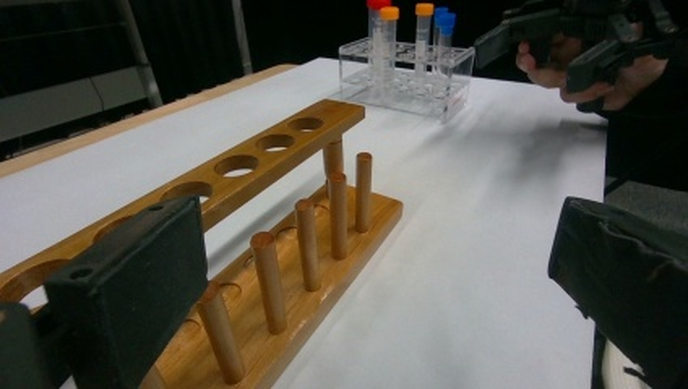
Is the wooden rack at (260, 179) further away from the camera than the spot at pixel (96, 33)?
No.
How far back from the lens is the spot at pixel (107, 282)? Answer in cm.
5.6 cm.
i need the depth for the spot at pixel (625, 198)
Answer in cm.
127.7 cm.
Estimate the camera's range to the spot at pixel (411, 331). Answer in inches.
7.6 in.
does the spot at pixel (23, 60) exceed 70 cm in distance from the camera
Yes.
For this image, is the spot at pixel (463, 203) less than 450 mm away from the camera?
Yes.
